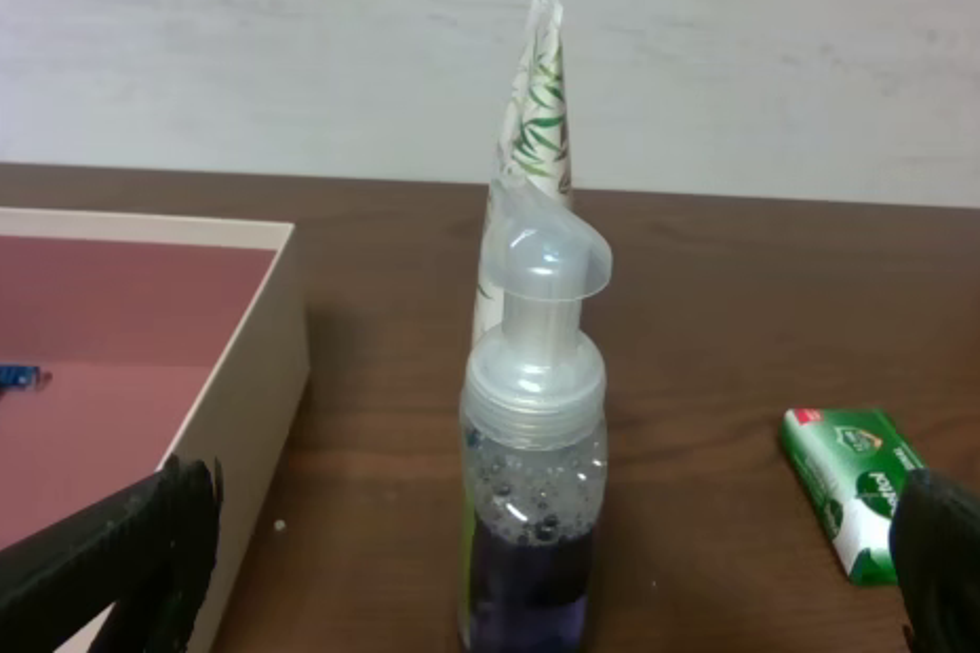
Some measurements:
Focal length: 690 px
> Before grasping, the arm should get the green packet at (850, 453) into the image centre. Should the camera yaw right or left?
Right.
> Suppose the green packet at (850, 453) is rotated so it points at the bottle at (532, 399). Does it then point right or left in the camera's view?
Left.
